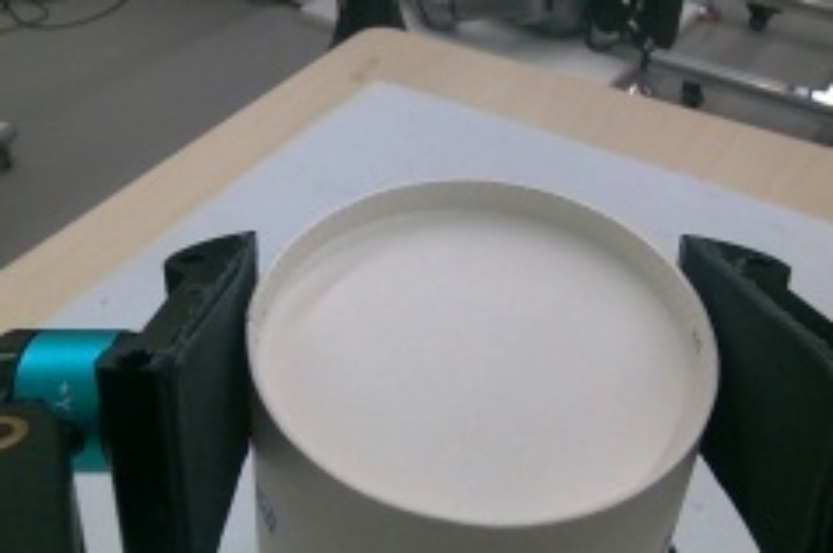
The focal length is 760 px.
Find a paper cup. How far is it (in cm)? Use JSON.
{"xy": [484, 358], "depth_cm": 8.8}
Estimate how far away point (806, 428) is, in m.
0.074
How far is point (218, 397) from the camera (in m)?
0.084
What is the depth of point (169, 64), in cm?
188.8
